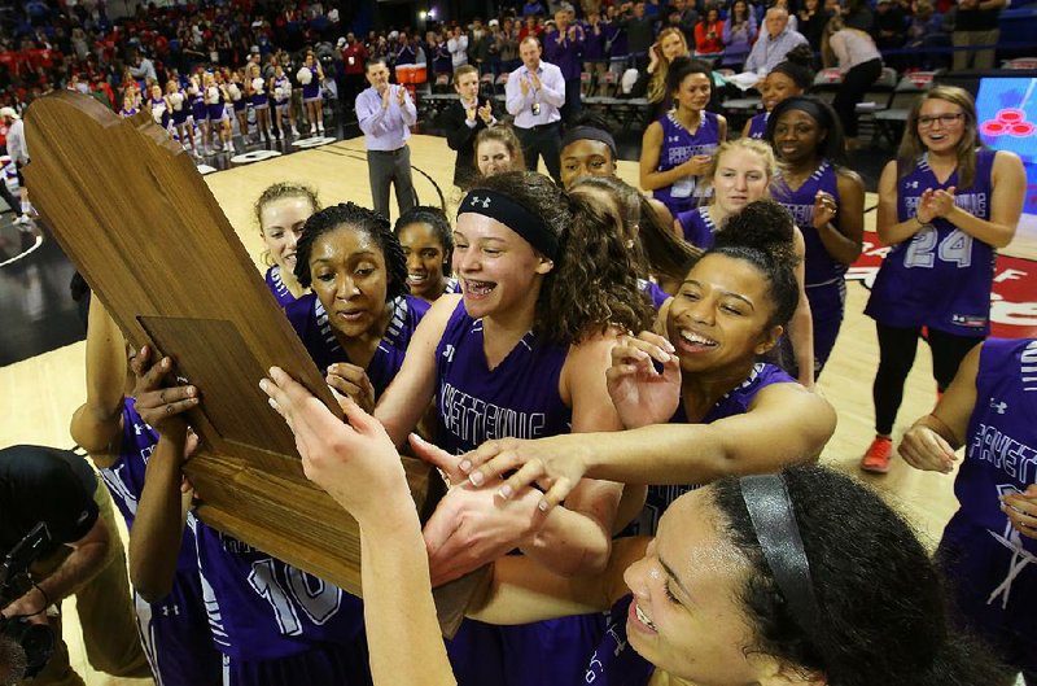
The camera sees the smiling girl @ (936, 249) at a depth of 12.0 ft.
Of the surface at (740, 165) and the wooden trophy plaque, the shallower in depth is the wooden trophy plaque.
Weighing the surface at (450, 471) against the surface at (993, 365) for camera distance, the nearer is the surface at (450, 471).
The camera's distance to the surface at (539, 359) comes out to 7.2 ft.
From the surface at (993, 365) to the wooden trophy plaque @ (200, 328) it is 5.9 ft.
